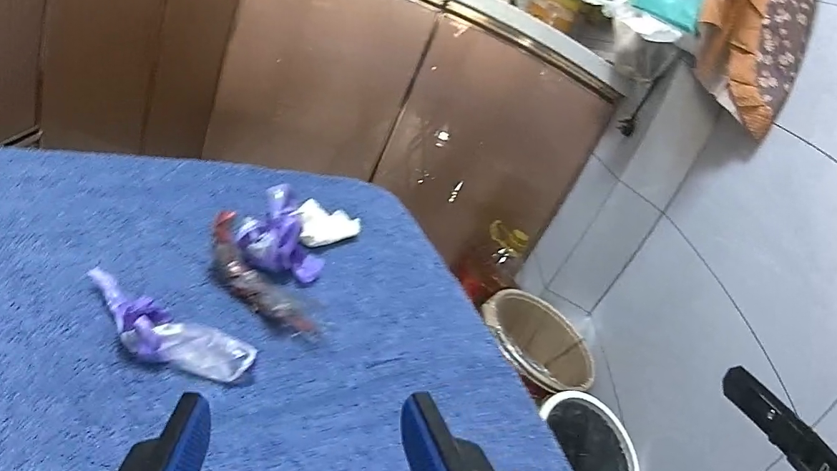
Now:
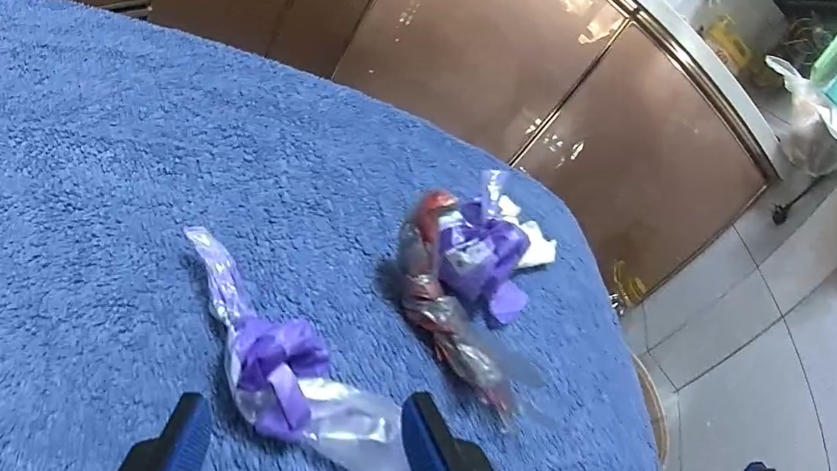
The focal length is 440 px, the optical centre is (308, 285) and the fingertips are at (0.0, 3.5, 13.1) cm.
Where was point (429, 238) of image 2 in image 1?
[225, 240]
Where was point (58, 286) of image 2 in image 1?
[28, 316]
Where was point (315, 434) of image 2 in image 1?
[167, 352]
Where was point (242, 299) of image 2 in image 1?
[123, 298]
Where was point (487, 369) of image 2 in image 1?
[280, 305]
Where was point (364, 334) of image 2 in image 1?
[203, 306]
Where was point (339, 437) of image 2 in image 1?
[183, 352]
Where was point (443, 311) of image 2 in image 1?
[246, 280]
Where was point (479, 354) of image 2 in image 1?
[277, 299]
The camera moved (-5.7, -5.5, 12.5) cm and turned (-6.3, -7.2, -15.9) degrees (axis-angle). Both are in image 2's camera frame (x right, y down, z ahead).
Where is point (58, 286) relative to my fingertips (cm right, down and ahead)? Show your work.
Match in image 1: (28, 316)
Lens distortion: too large to triangulate
Depth ~ 13.9 cm
Right of the camera ~ -8.9 cm
Down from the camera ~ 0.0 cm
Offset = (right, down, depth) - fingertips = (-8.9, 0.0, 13.9) - (0.0, 3.5, 13.1) = (-8.9, -3.5, 0.8) cm
Between the fingers? no
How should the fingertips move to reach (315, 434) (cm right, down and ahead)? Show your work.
Match in image 1: (167, 352)
Lens distortion: small
Corrected for the turn = (167, 352) rotated by (6.3, 7.2, 15.9) degrees = (220, 270)
Shift in y = 270 - 434 = -164 px
Pixels from centre = 270 - 285 = -15 px
Depth = (focal length * move down - pixels from centre * move ahead) / shift = (440 * (-5.5) - (-15) * 12.5) / (-164) = (-2420 - (-187.5)) / (-164) = -2232.5 / (-164) = 13.6 cm
Right of the camera ~ 0.2 cm
Down from the camera ~ 4.8 cm
Offset = (right, down, depth) - fingertips = (0.2, 4.8, 13.6) - (0.0, 3.5, 13.1) = (0.2, 1.3, 0.5) cm
Between the fingers? maybe
